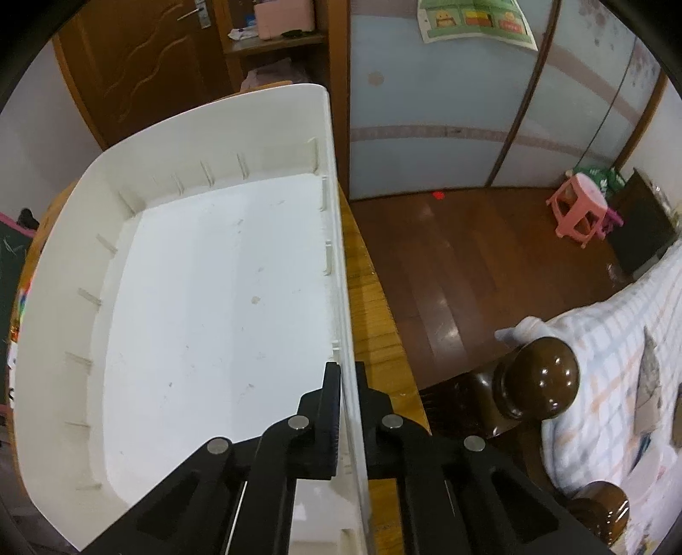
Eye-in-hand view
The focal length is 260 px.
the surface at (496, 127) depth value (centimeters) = 78.7
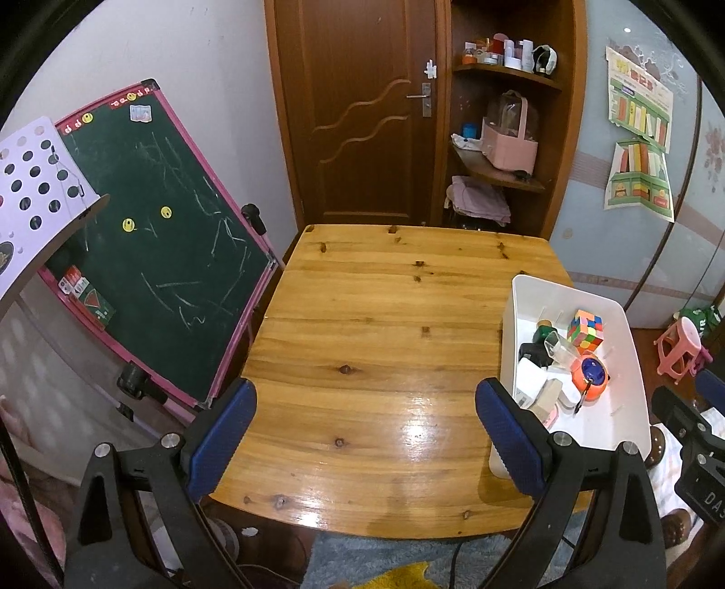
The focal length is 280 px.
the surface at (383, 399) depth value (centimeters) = 38.2
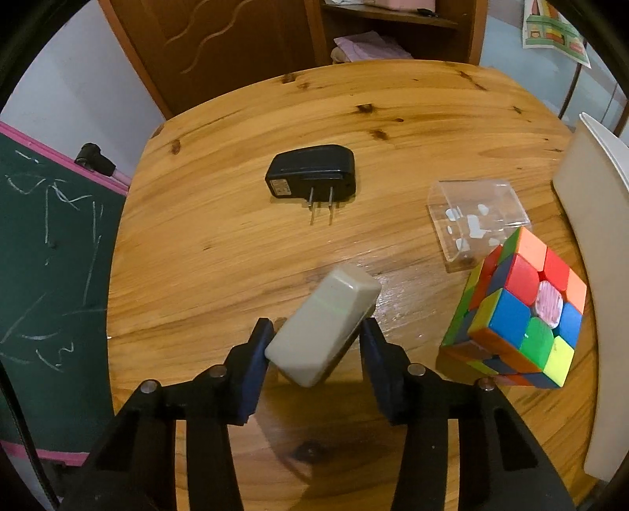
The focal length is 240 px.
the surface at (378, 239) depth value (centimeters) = 14.9
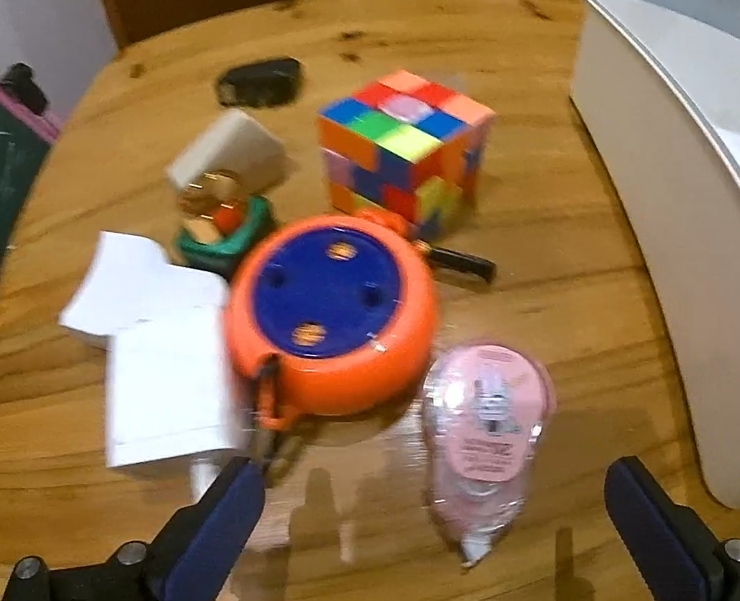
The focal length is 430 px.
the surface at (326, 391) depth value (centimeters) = 13.6
